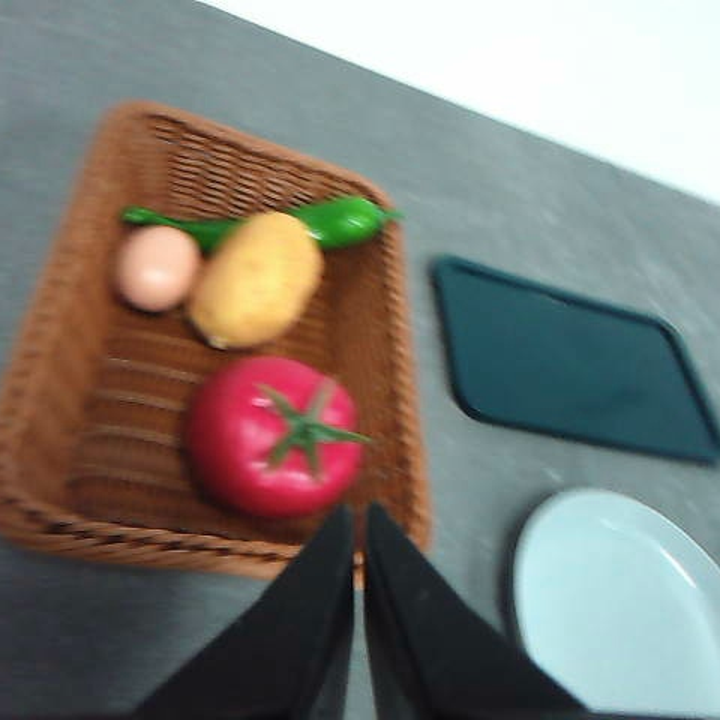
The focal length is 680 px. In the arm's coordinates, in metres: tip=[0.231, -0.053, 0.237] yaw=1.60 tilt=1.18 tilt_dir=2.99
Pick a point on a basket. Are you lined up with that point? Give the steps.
Basket: at (33, 389)
Spot straight below the gripper: below the picture
Offset right in the picture: about -0.085 m
Offset up in the picture: about 0.127 m
Picture right, in the arm's axes = (cos(yaw), sin(yaw)) = (cos(1.60), sin(1.60)) = (-0.029, 1.000)
Picture up, in the arm's axes = (-sin(yaw), cos(yaw)) = (-1.000, -0.029)
Move = offset right * picture right + offset up * picture up = -0.085 * (-0.029, 1.000) + 0.127 * (-1.000, -0.029) = (-0.125, -0.089) m
New position = tip + move = (0.231, -0.053) + (-0.125, -0.089) = (0.106, -0.142) m
Length of the move = sqrt((-0.125)^2 + (-0.089)^2) = 0.153 m
Lined up (within 0.02 m)? 0.153 >= 0.02, so no
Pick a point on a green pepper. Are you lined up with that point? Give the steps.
Green pepper: at (320, 221)
Spot straight below the gripper: below the picture
Offset right in the picture: about 0.032 m
Offset up in the picture: about 0.309 m
Picture right, in the arm's axes = (cos(yaw), sin(yaw)) = (cos(1.60), sin(1.60)) = (-0.029, 1.000)
Picture up, in the arm's axes = (-sin(yaw), cos(yaw)) = (-1.000, -0.029)
Move = offset right * picture right + offset up * picture up = 0.032 * (-0.029, 1.000) + 0.309 * (-1.000, -0.029) = (-0.310, 0.023) m
New position = tip + move = (0.231, -0.053) + (-0.310, 0.023) = (-0.079, -0.030) m
Length of the move = sqrt((-0.310)^2 + 0.023^2) = 0.311 m
Lined up (within 0.02 m)? 0.311 >= 0.02, so no
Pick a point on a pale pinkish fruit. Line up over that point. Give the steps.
Pale pinkish fruit: at (158, 264)
Spot straight below the gripper: below the picture
Offset right in the picture: about -0.054 m
Offset up in the picture: about 0.234 m
Picture right, in the arm's axes = (cos(yaw), sin(yaw)) = (cos(1.60), sin(1.60)) = (-0.029, 1.000)
Picture up, in the arm's axes = (-sin(yaw), cos(yaw)) = (-1.000, -0.029)
Move = offset right * picture right + offset up * picture up = -0.054 * (-0.029, 1.000) + 0.234 * (-1.000, -0.029) = (-0.232, -0.061) m
New position = tip + move = (0.231, -0.053) + (-0.232, -0.061) = (-0.001, -0.114) m
Length of the move = sqrt((-0.232)^2 + (-0.061)^2) = 0.240 m
Already lined up (within 0.02 m)? 0.240 >= 0.02, so no
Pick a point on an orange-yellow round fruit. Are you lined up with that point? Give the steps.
Orange-yellow round fruit: at (254, 281)
Spot straight below the gripper: below the picture
Offset right in the picture: about -0.005 m
Offset up in the picture: about 0.222 m
Picture right, in the arm's axes = (cos(yaw), sin(yaw)) = (cos(1.60), sin(1.60)) = (-0.029, 1.000)
Picture up, in the arm's axes = (-sin(yaw), cos(yaw)) = (-1.000, -0.029)
Move = offset right * picture right + offset up * picture up = -0.005 * (-0.029, 1.000) + 0.222 * (-1.000, -0.029) = (-0.222, -0.011) m
New position = tip + move = (0.231, -0.053) + (-0.222, -0.011) = (0.009, -0.064) m
Length of the move = sqrt((-0.222)^2 + (-0.011)^2) = 0.222 m
Lined up (within 0.02 m)? 0.222 >= 0.02, so no
